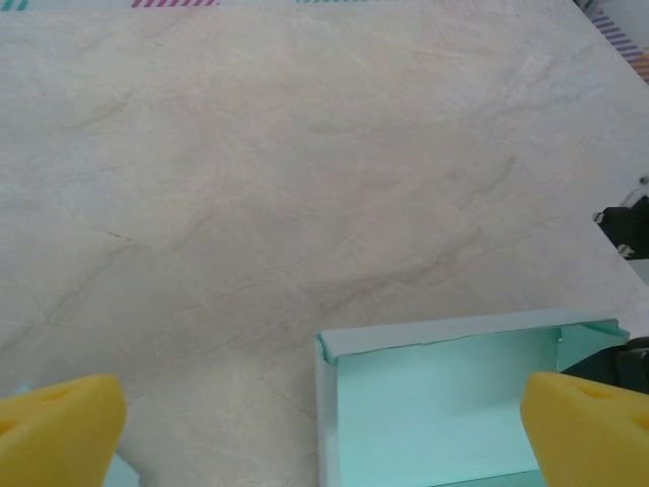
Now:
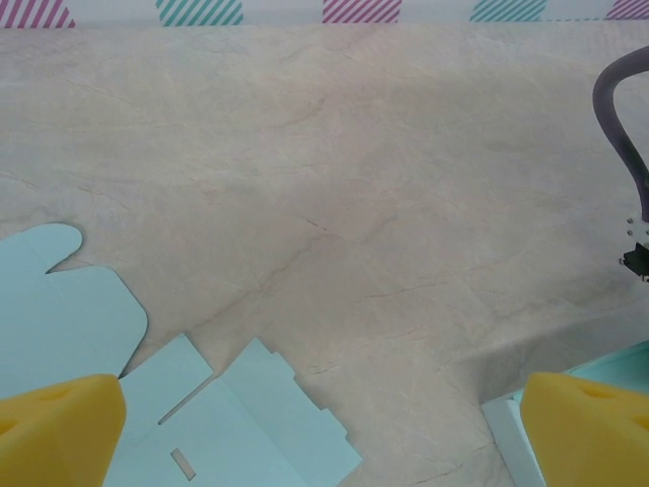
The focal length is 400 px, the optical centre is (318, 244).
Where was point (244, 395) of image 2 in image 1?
hidden
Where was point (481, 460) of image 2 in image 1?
[309, 469]
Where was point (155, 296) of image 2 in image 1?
out of view
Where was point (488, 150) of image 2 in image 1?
[314, 134]
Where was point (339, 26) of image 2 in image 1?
[150, 11]
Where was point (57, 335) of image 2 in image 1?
out of view
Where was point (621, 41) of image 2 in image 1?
[441, 19]
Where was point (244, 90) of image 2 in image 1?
[30, 88]
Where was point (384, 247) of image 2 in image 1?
[200, 250]
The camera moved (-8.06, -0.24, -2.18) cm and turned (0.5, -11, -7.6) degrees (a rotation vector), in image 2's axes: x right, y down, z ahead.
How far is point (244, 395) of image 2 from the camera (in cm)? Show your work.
Same point in image 1: hidden, so can't triangulate
Estimated depth: about 25.8 cm
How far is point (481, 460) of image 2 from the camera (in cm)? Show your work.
Same point in image 1: (309, 469)
Lens distortion: small
Corrected for the turn = (309, 469) rotated by (-0.5, 11, 7.6) degrees = (356, 477)
Disparity in x = 356 - 481 = -125 px
Pixels from centre = 356 - 318 = 38 px
Depth = (focal length * move right - pixels from centre * move ahead) / disparity = (400 * (-8.06) - 38 * (-2.18)) / (-125) = (-3224 - (-82.84)) / (-125) = -3141.16 / (-125) = 25.1 cm
